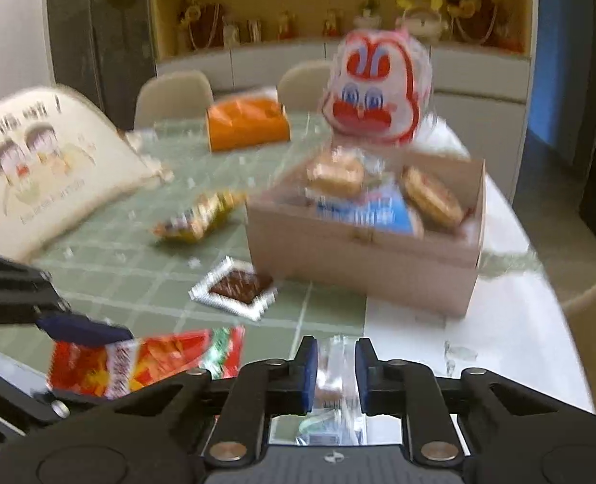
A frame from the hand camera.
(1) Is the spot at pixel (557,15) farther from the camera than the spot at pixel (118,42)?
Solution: Yes
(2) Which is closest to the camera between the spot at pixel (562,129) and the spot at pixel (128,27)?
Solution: The spot at pixel (128,27)
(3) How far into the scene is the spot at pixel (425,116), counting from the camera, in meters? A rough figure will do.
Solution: Around 0.6 m
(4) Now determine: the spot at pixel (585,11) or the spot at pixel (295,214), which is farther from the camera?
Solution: The spot at pixel (585,11)
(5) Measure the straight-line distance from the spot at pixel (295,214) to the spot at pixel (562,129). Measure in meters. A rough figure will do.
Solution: Around 3.3 m
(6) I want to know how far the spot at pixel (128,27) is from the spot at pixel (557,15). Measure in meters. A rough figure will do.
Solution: Around 3.2 m
